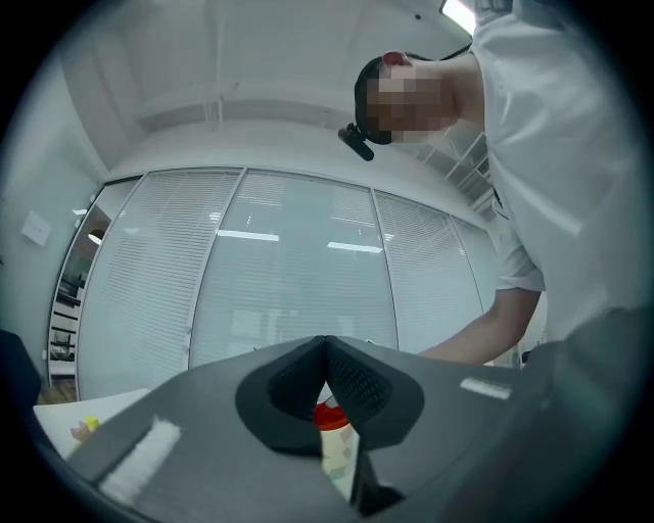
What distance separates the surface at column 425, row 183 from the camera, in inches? 66 in
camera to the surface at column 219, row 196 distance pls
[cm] 90 cm
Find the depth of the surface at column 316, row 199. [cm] 108 cm
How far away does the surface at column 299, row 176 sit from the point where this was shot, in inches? 45 in
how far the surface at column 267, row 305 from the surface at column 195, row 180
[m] 1.14 m
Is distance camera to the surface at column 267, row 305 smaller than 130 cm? yes
